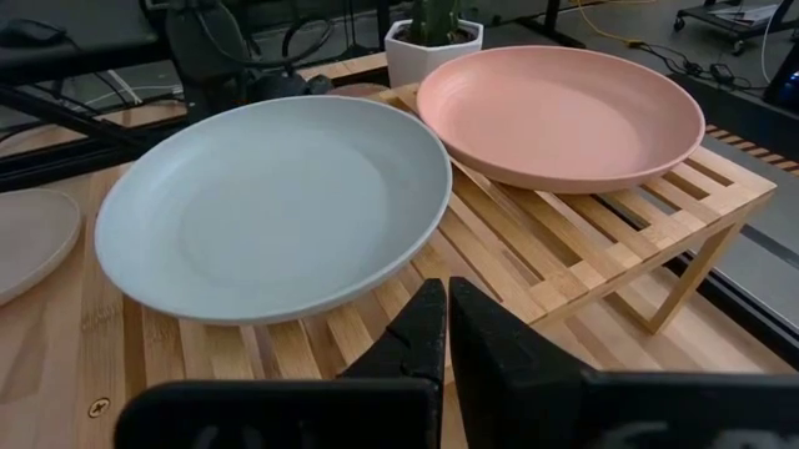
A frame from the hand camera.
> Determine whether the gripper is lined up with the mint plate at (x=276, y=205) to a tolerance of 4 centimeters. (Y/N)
N
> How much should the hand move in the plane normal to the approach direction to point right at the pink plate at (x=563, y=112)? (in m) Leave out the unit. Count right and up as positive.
[0.111, 0.028]
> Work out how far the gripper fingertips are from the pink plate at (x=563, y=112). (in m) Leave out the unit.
0.258
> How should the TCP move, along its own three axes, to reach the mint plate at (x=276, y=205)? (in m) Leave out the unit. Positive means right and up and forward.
[-0.092, -0.021, 0.145]
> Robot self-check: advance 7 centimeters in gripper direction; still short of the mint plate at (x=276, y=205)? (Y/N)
Y
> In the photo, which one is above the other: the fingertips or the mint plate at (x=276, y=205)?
the mint plate at (x=276, y=205)
